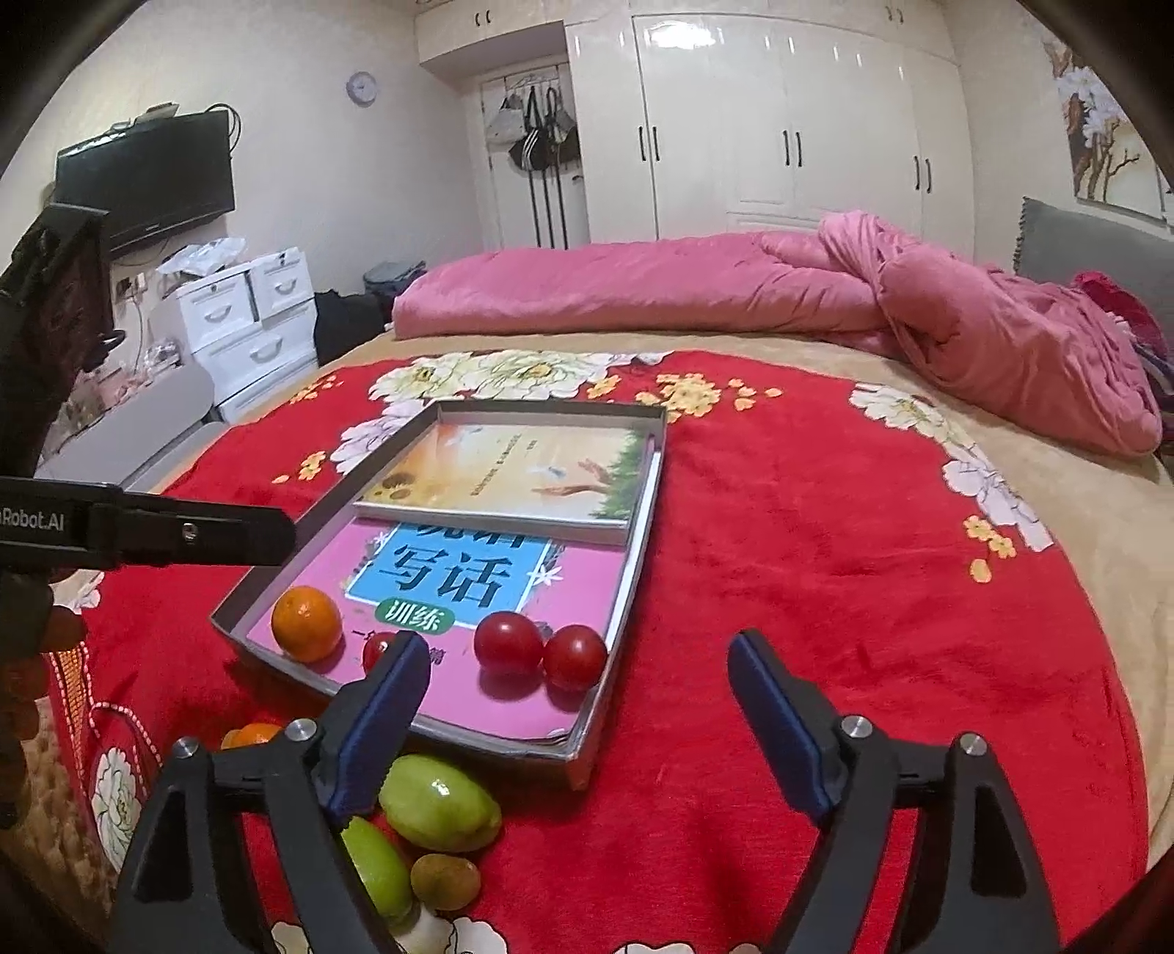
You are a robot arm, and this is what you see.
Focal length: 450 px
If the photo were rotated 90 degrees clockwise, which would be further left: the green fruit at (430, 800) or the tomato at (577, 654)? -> the green fruit
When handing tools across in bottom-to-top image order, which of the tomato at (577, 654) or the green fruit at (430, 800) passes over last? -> the tomato
